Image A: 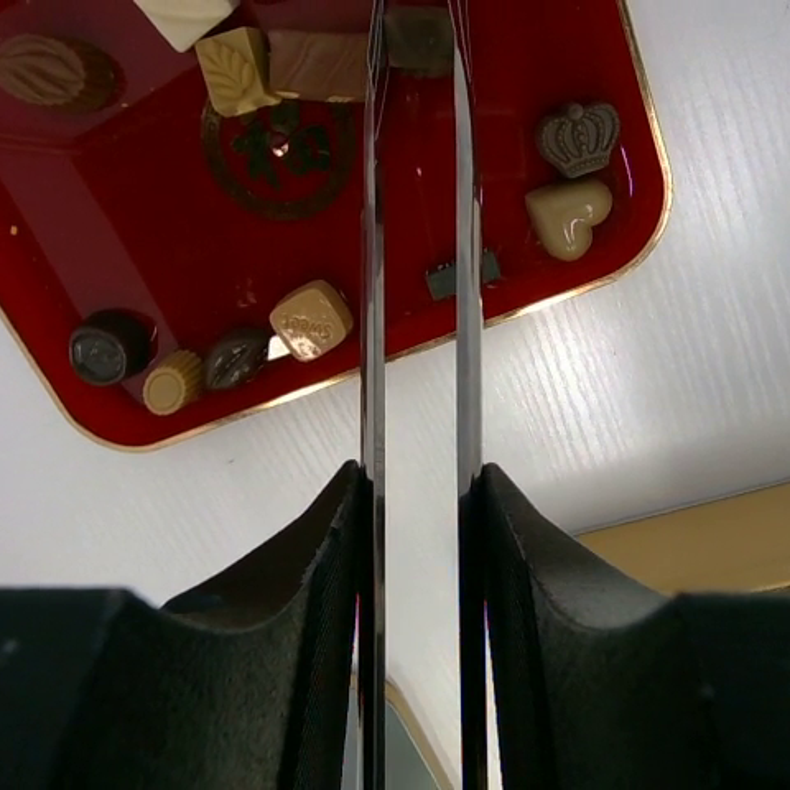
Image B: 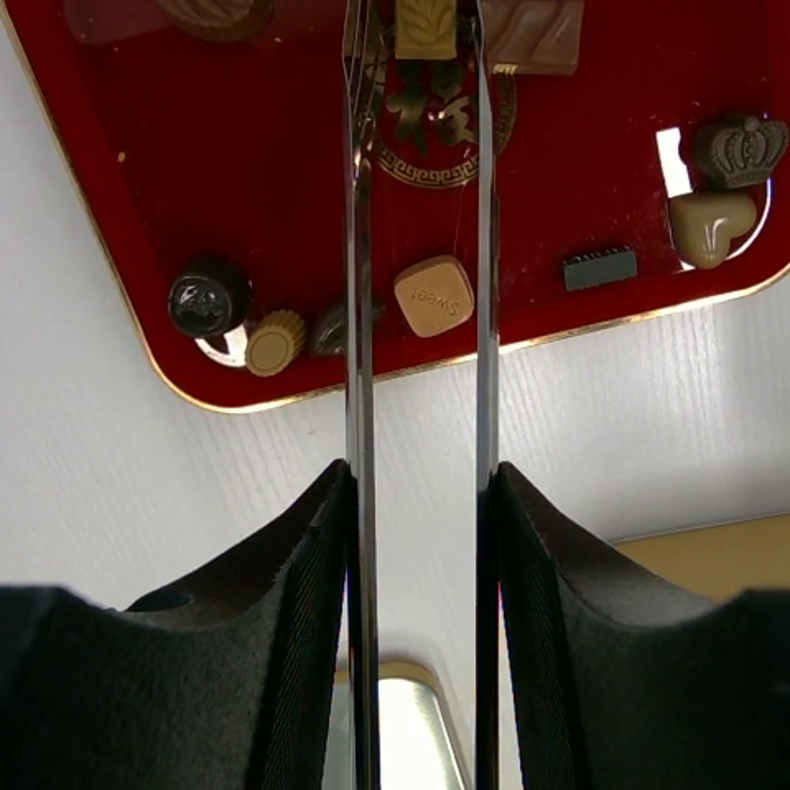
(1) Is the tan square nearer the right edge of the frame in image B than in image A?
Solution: Yes.
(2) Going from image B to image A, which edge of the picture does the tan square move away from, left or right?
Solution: Right.
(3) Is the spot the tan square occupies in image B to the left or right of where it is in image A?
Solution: Right.
